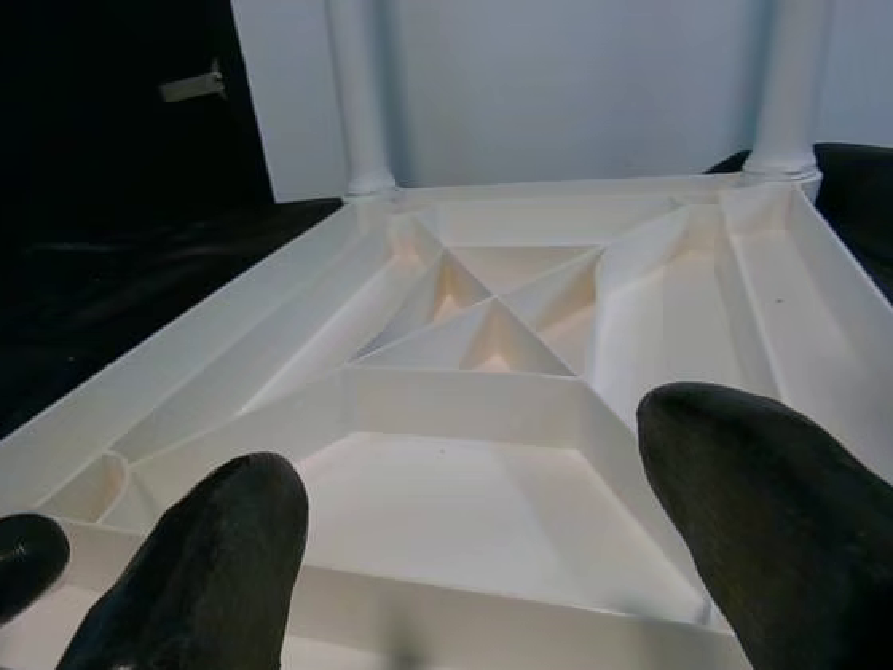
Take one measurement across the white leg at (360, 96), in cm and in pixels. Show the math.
Real size ≈ 3.6 cm
Edge pixels: (340, 99), (380, 95)
Size in pixels = √((380 − 340)² + (99 − 95)²) = 40 px
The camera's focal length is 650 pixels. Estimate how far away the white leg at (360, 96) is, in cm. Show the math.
Distance = focal length × real size / size in pixels = 650 × 3.6 / 40 = 58.5 cm
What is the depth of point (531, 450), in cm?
27.2
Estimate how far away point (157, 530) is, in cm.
7.5
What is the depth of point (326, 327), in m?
0.418
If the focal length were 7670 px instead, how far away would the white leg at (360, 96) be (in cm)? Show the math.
Distance = focal length × real size / size in pixels = 7670 × 3.6 / 40 = 690.3 cm
